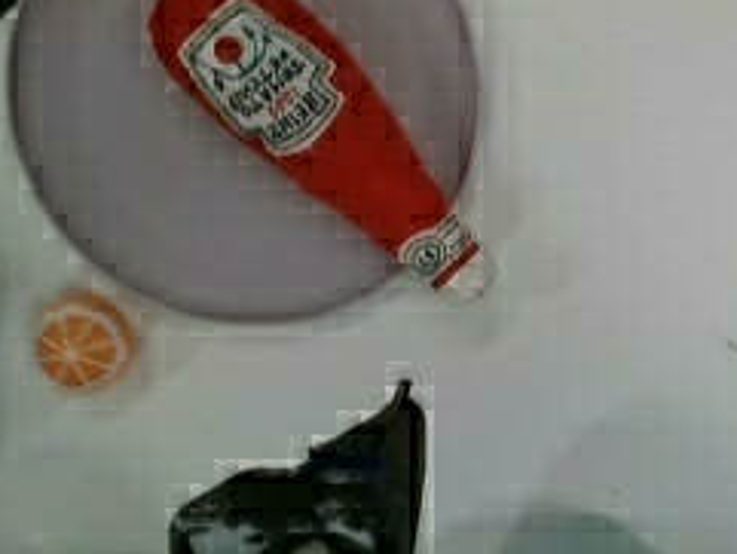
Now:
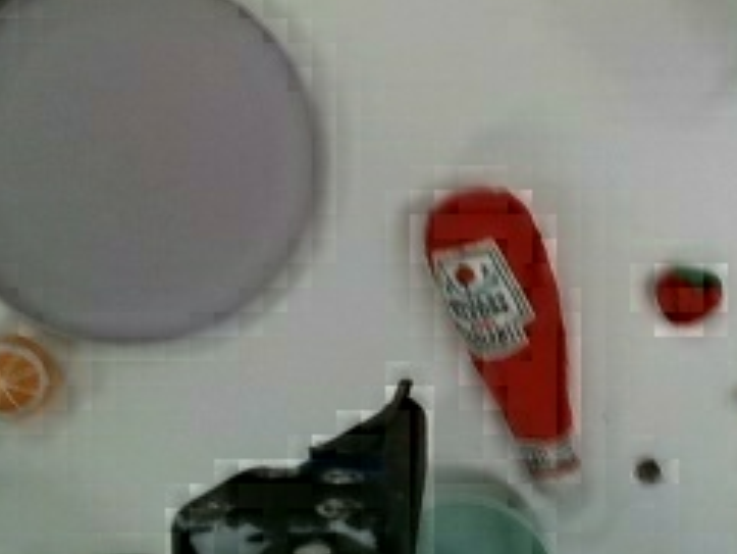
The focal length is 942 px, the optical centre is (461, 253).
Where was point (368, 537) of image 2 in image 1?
on the gripper
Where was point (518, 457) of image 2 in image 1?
hidden
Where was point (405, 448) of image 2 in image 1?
on the gripper
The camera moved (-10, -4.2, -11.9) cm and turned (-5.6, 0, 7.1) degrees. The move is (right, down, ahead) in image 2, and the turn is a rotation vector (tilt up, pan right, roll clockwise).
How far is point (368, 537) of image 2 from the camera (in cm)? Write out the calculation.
Same point in image 1: it moves with the camera, so can't triangulate
Estimated depth ≈ 11.0 cm
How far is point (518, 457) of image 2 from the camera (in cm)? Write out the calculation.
Same point in image 1: hidden, so can't triangulate
Estimated depth ≈ 63.2 cm
